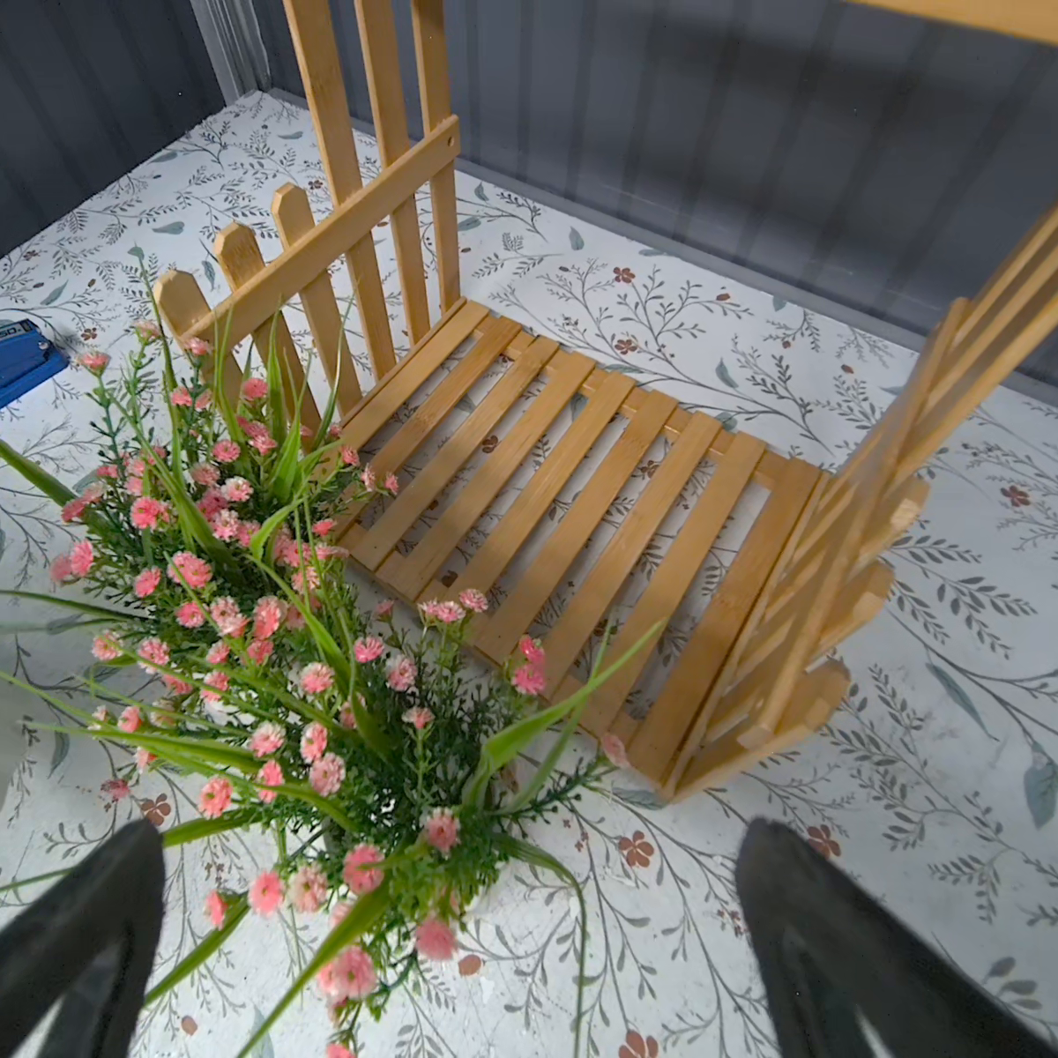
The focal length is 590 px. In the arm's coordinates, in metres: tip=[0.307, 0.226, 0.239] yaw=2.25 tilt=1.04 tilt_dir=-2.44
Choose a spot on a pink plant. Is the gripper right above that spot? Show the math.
Pink plant: pixel (360, 868)
Spot straight below the gripper: (492, 914)
Offset right in the picture ≈ -0.033 m
Offset up in the picture ≈ 0.006 m
Picture right, in the arm's axes = (cos(yaw), sin(yaw)) = (cos(2.25), sin(2.25)) = (-0.628, 0.778)
Picture up, in the arm's axes = (-sin(yaw), cos(yaw)) = (-0.778, -0.628)
Move = offset right × picture right + offset up × picture up = -0.033 × (-0.628, 0.778) + 0.006 × (-0.778, -0.628) = (0.016, -0.029) m
Goal = tip + move = (0.307, 0.226) + (0.016, -0.029) = (0.323, 0.197) m
Length of the move = √(0.016² + (-0.029)²) = 0.033 m
Lined up (within 0.02 m)? 0.033 ≥ 0.02, so no
